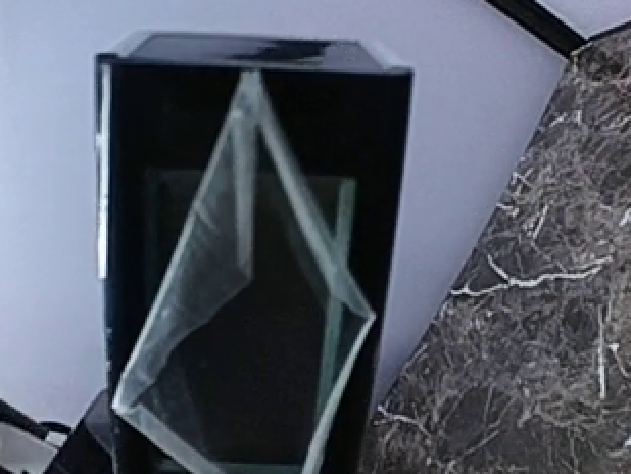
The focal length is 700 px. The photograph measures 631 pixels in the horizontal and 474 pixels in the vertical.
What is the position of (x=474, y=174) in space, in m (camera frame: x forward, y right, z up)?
(0.883, 0.205, 0.077)

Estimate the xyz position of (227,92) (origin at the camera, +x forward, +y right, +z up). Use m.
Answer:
(0.064, -0.008, 0.014)

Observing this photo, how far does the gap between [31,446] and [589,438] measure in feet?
1.196

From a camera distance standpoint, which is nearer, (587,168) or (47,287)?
(587,168)

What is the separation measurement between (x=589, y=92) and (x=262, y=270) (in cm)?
76.4

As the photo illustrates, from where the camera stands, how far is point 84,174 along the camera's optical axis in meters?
0.799

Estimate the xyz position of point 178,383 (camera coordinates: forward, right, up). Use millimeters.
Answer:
(76, -15, -16)

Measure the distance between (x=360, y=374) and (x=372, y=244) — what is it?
0.050ft

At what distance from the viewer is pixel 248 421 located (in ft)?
0.254

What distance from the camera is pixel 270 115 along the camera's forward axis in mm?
65

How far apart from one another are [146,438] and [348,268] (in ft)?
0.102

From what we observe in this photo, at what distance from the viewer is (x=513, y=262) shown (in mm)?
721

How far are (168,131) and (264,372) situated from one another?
28 mm

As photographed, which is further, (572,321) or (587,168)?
(587,168)

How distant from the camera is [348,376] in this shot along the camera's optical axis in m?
0.076

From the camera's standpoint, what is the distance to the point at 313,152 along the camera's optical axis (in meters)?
0.067

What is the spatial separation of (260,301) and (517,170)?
80.6 cm

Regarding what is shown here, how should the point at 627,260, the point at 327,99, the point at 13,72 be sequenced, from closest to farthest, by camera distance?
1. the point at 327,99
2. the point at 627,260
3. the point at 13,72

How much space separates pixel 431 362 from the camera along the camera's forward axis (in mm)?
762

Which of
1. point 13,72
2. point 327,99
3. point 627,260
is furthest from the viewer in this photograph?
point 13,72

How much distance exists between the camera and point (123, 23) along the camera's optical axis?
79.9 centimetres

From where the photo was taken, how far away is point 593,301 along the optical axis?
547 millimetres

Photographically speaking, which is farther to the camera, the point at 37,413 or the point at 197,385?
the point at 37,413
